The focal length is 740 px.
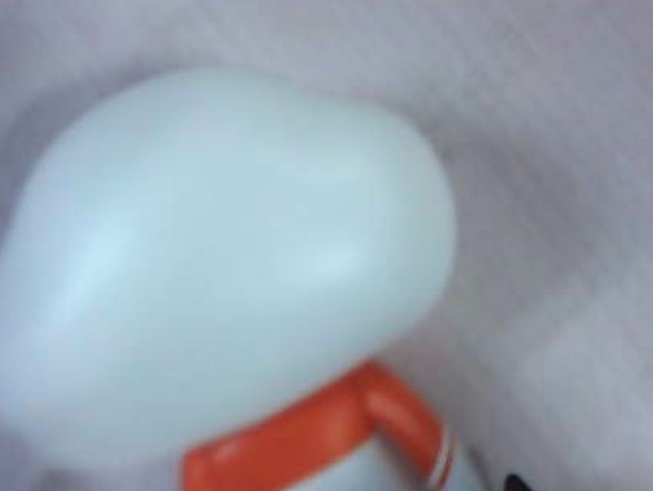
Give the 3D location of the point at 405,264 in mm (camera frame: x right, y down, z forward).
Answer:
(8, 2, 79)

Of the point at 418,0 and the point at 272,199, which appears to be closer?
the point at 272,199

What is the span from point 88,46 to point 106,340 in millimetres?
55

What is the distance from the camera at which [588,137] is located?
107 millimetres

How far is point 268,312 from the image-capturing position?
74 millimetres

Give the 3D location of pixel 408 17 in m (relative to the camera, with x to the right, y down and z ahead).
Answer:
(0.012, -0.034, 0.107)

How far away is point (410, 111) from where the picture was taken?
0.353 feet

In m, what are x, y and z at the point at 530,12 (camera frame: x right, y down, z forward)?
(0.030, -0.034, 0.107)

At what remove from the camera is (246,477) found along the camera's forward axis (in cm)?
8.7

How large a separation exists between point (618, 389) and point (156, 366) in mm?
68

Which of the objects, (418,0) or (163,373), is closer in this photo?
(163,373)

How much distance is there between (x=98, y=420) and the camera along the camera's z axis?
7.6 centimetres

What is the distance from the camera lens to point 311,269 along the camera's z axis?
7.5cm

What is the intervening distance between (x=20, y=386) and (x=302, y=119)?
4.0 centimetres

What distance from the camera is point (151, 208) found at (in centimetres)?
7.2

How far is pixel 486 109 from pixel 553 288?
2.8cm

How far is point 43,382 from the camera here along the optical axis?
0.075 m

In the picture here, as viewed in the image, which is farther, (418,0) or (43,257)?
(418,0)

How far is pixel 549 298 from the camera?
10.8 centimetres
